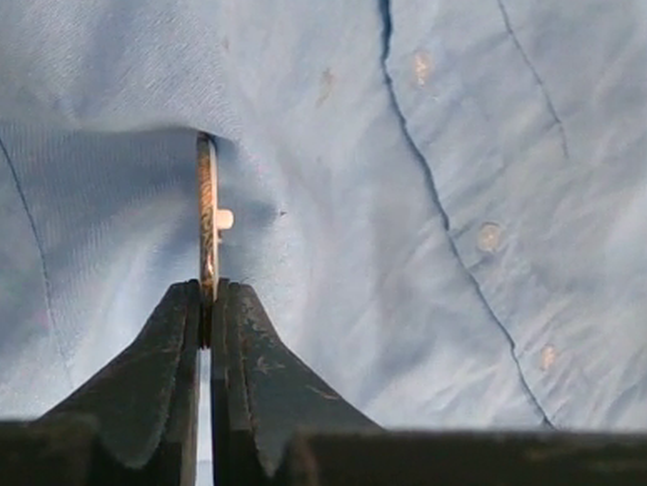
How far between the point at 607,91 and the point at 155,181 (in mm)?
207

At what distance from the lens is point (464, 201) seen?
29.3 cm

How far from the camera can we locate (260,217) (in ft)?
0.738

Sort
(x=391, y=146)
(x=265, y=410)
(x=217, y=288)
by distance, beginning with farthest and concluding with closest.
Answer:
(x=391, y=146)
(x=217, y=288)
(x=265, y=410)

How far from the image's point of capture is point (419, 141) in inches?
10.66

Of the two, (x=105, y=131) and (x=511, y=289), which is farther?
(x=511, y=289)

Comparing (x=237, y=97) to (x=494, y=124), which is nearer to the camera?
(x=237, y=97)

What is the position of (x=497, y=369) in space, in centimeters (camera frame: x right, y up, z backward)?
(7.7, -5.7, -34.0)

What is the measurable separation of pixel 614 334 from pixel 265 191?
0.232 m

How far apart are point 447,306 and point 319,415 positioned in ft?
0.760

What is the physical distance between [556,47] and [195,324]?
8.99 inches

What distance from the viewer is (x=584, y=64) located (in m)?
0.304

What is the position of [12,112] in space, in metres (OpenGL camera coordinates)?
(-0.082, 0.034, -0.179)

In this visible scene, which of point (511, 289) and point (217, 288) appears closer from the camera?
point (217, 288)

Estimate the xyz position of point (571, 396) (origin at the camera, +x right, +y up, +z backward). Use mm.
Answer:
(120, -75, -377)

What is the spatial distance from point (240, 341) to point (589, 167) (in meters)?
0.258

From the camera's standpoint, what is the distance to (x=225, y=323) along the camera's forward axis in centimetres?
11.4

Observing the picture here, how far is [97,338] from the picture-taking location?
0.216 meters

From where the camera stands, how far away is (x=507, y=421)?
1.174ft

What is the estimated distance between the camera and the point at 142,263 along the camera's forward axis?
0.213 m

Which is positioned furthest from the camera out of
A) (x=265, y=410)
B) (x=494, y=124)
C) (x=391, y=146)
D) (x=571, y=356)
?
(x=571, y=356)

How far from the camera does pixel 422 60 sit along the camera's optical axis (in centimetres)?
26.1
